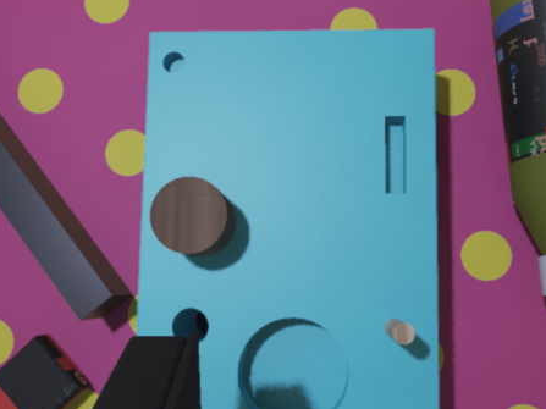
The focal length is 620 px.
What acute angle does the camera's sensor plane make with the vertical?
about 81 deg
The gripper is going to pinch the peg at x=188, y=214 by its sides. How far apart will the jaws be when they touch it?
about 2 cm
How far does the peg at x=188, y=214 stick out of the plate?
about 2 cm
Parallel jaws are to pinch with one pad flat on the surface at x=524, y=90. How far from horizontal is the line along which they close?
about 33 deg
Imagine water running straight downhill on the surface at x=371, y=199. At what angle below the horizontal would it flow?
about 0 deg
